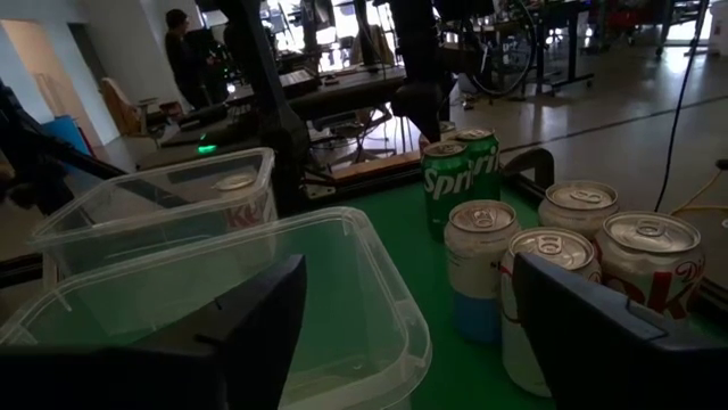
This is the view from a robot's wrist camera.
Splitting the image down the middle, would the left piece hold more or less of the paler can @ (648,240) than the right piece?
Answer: less
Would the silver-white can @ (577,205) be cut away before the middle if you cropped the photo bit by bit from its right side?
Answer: yes
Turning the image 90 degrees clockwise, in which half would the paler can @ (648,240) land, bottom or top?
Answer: bottom
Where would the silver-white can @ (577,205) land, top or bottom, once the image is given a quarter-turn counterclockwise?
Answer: top
